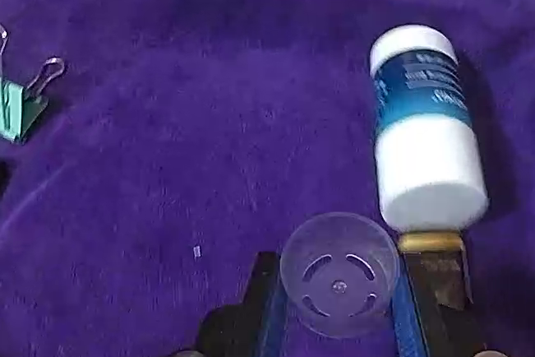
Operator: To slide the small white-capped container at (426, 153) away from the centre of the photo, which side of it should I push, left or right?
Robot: left
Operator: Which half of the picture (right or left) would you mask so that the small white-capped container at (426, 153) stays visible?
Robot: left
